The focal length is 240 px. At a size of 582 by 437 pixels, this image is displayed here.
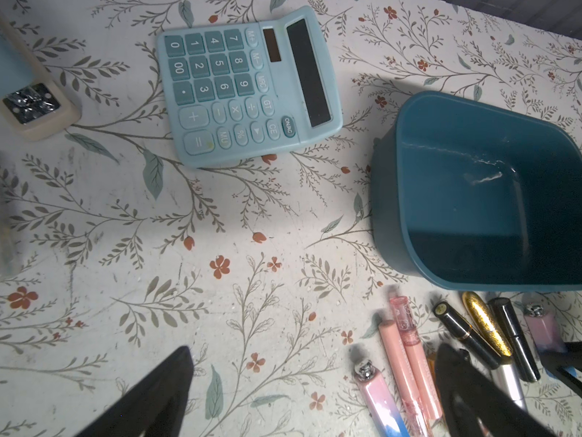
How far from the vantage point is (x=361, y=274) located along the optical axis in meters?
0.237

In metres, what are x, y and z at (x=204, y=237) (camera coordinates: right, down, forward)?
(-0.072, 0.016, 0.214)

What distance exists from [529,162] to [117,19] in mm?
458

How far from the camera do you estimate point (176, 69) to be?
219 millimetres

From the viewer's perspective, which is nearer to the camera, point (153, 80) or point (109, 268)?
point (109, 268)

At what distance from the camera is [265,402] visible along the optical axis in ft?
0.660

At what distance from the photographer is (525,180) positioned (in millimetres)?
284

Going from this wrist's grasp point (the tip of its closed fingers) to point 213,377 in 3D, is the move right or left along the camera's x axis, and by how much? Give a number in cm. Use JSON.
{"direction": "left", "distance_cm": 6.8}

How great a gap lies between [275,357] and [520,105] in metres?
0.459

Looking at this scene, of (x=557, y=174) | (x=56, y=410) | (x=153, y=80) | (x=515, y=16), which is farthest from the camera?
(x=515, y=16)

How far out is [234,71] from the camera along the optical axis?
223mm

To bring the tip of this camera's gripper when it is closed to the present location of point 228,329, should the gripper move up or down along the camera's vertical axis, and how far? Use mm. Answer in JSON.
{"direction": "down", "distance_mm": 35}

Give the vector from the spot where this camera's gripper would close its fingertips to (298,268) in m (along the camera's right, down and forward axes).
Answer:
(0.000, -0.007, 0.131)

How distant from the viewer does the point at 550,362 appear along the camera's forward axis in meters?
0.237

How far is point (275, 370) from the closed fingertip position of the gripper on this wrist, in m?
0.133

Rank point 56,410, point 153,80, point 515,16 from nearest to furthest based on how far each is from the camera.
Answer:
point 56,410, point 153,80, point 515,16

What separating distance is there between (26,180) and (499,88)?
0.533m

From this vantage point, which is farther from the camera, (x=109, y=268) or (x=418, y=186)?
(x=418, y=186)

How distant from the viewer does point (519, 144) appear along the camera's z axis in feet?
0.861

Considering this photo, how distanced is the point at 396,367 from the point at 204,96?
28.2 cm

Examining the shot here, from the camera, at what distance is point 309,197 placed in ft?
0.788

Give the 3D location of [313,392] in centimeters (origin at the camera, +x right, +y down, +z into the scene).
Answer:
(2.0, 14.0, 20.9)

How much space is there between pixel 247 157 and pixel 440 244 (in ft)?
0.719

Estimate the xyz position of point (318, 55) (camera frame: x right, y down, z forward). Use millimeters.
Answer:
(26, -138, 221)

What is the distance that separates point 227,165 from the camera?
23.0cm

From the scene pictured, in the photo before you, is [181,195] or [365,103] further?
[365,103]

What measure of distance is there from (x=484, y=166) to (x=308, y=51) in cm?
25.0
